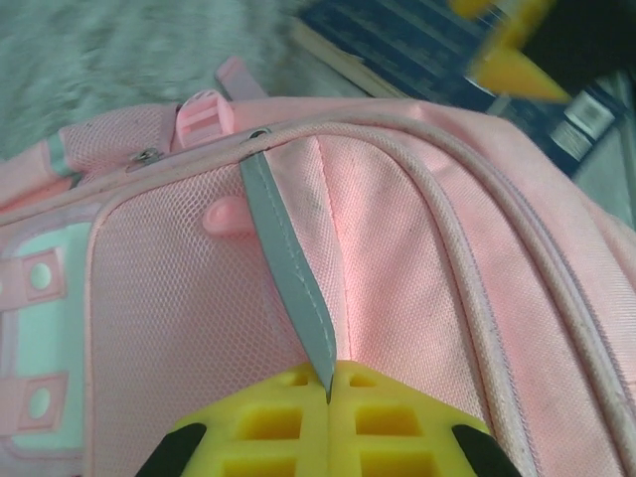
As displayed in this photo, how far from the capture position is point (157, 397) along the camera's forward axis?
12.8cm

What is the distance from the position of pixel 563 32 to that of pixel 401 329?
0.416ft

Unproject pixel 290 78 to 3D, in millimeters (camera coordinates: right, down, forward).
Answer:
(-29, -144, 348)

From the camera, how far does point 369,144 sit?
13.3 cm

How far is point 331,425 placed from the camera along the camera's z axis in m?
0.063

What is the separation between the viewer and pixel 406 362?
112 mm

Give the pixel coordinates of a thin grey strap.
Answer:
[288, 258]

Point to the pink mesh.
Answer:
(397, 248)

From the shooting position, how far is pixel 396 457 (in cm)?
5.8

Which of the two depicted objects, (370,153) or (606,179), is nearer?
(370,153)

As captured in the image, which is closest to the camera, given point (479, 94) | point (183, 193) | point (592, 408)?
point (592, 408)

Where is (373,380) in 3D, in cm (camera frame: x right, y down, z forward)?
(1.0, 2.9, 8.0)

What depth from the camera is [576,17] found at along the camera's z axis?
13.9 cm

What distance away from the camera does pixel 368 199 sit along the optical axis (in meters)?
0.130

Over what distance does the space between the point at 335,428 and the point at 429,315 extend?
0.205 ft

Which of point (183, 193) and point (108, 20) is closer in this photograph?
point (183, 193)

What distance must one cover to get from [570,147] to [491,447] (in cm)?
35.3

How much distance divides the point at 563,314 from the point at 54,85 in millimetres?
406

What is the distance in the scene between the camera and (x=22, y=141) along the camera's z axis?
0.319 m
